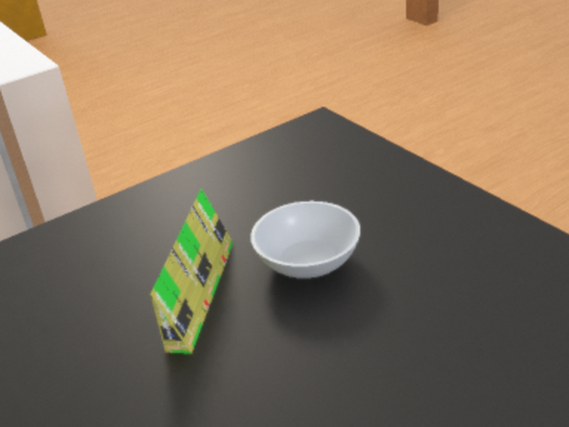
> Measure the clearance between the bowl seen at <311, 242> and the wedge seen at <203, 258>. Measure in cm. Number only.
3.5
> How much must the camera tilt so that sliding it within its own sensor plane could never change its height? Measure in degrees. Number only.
56
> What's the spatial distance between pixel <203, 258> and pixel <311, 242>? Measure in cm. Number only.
10.1
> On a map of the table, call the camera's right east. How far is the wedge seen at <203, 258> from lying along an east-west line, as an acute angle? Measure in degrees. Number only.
80
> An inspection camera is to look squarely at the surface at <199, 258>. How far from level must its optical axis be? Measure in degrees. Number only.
19
